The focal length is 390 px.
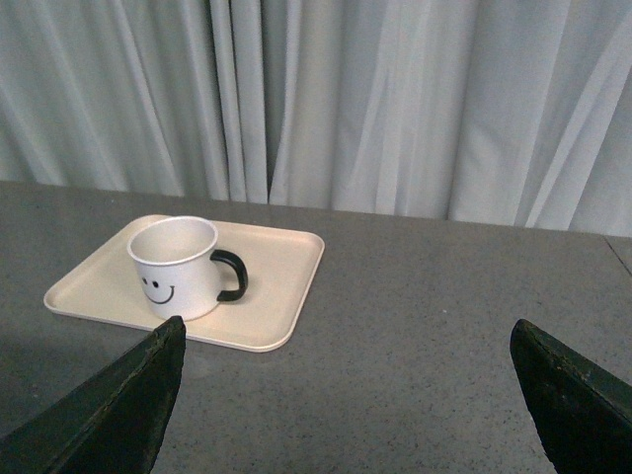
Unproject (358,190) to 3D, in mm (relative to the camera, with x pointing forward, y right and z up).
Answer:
(631, 68, 83)

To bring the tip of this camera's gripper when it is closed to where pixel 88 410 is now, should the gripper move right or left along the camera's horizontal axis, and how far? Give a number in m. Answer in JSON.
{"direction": "left", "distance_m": 0.047}

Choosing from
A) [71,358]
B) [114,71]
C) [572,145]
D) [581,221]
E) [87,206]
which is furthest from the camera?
[87,206]

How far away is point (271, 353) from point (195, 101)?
0.419 m

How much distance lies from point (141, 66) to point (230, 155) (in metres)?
0.186

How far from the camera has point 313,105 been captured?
589 mm

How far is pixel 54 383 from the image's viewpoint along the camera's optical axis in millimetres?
379

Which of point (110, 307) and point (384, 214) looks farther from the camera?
point (384, 214)

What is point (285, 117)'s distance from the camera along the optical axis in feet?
1.934

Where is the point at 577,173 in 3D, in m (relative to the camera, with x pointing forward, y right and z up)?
(0.534, 0.357, 0.094)

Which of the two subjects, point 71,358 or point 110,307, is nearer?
point 71,358

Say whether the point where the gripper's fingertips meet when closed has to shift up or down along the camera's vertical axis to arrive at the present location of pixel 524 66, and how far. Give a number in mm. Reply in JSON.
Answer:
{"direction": "up", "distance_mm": 233}

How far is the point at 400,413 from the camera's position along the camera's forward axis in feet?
1.138

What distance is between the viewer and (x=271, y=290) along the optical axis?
493mm

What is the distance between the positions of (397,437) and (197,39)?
559 mm

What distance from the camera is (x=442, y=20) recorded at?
494 millimetres

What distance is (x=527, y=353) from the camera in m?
0.092

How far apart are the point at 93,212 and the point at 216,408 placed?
1.599ft

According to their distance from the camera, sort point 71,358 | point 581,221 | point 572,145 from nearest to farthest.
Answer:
point 71,358 < point 572,145 < point 581,221

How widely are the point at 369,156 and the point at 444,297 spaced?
0.785 ft

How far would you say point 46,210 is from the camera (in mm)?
690

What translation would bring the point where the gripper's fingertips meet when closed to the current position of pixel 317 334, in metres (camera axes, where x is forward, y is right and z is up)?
(0.328, -0.007, -0.078)

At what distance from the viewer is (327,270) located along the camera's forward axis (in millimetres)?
531

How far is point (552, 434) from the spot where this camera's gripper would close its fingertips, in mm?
50

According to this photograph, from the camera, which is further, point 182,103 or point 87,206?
point 87,206

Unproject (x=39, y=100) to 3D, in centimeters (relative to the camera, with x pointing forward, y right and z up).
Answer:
(70.6, -50.1, 25.7)

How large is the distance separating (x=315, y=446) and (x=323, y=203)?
0.434 metres
